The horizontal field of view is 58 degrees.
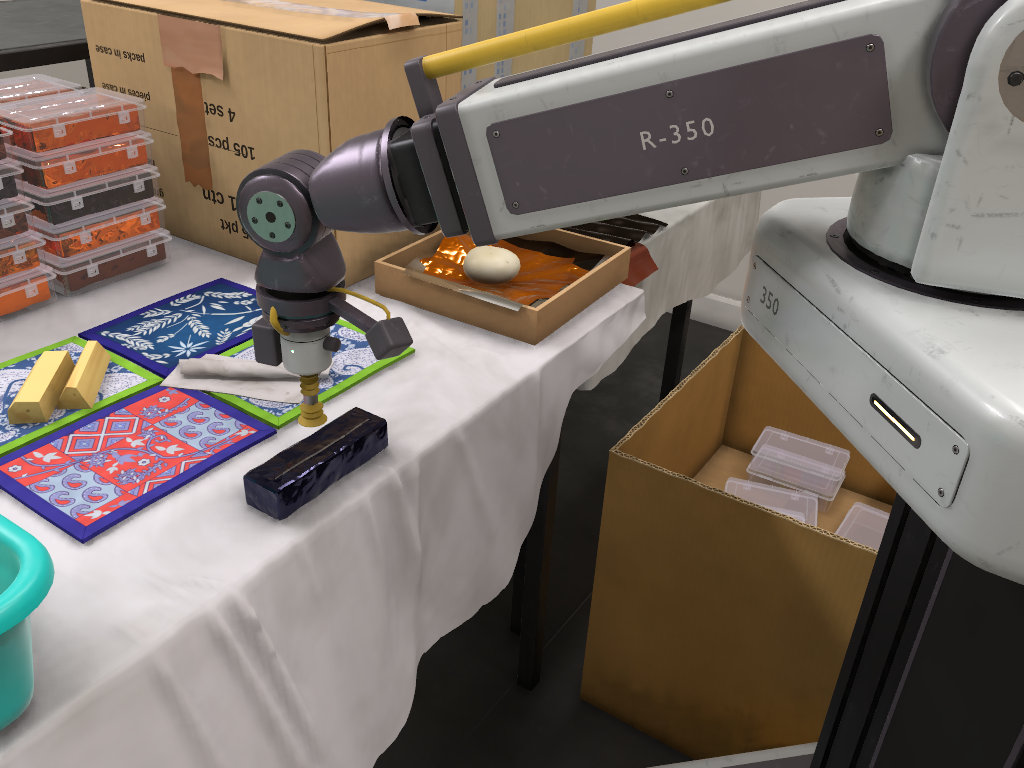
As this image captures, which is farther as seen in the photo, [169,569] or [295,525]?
[295,525]

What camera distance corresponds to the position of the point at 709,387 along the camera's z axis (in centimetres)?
162.8

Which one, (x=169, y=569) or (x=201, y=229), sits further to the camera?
(x=201, y=229)

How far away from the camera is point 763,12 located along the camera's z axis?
0.553 meters

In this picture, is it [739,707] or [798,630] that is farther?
[739,707]

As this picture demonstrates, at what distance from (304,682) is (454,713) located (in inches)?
33.27

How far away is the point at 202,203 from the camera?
122.2 cm

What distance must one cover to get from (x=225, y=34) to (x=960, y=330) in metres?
0.904

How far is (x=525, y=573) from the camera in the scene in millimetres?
1469

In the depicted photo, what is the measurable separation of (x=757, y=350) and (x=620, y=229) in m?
0.471

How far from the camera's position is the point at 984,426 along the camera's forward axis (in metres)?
0.429

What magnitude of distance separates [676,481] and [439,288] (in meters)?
0.441

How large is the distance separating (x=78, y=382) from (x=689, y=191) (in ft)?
2.048

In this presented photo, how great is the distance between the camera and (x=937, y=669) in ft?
2.764

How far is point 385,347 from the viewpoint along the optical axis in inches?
26.91

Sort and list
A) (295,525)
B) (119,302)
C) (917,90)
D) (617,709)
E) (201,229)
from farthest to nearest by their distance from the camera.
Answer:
(617,709)
(201,229)
(119,302)
(295,525)
(917,90)

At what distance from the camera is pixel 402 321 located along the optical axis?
697mm

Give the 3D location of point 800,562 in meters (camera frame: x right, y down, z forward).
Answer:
(0.381, 0.236, 1.216)

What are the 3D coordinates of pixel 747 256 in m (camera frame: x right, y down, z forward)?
(0.701, -0.380, 2.739)

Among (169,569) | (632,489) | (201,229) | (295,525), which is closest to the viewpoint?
(169,569)

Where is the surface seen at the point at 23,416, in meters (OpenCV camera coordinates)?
(-0.453, 0.030, 0.854)

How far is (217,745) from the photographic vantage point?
67.4 centimetres

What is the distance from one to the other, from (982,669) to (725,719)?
0.682m
